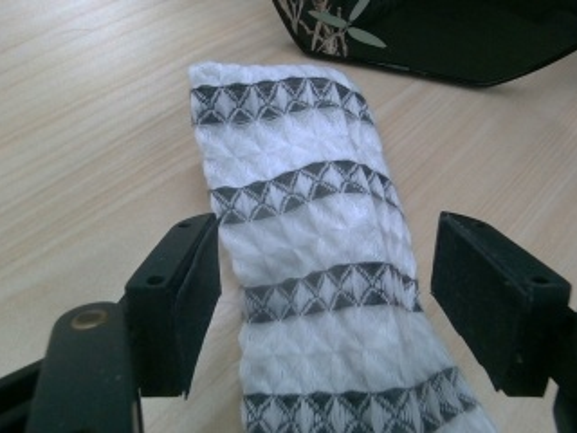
Q: In three-dimensional space, how far apart are the surface at column 379, row 352 and the surface at column 460, row 186, in cm? Number only.
A: 10.3
Q: What's the camera depth reading for the surface at column 567, row 249, in cm? Number only.
A: 17.5
Q: The surface at column 9, row 148: more than 8cm from the lens or not? Yes or no?
A: Yes
